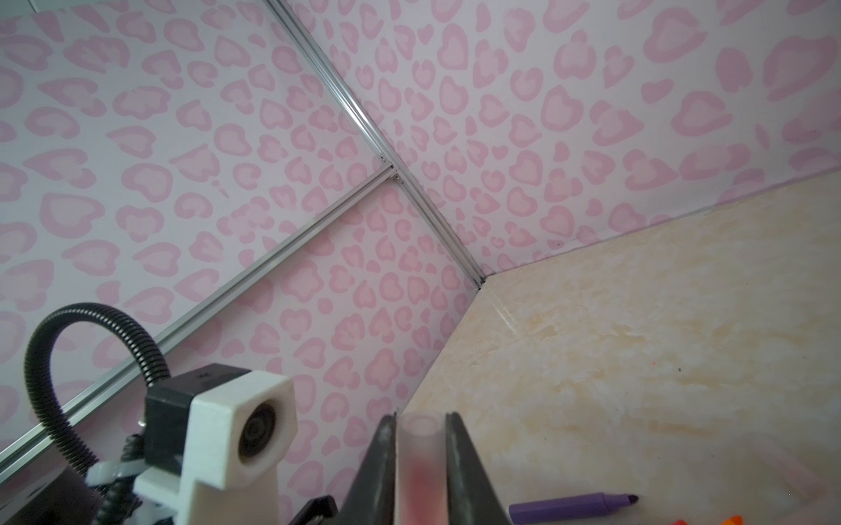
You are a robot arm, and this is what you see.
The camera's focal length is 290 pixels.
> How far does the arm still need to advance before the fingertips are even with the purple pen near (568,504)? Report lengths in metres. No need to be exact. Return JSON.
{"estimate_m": 0.08}
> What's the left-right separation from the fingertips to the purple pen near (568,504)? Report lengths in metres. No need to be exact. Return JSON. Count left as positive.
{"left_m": -0.14}
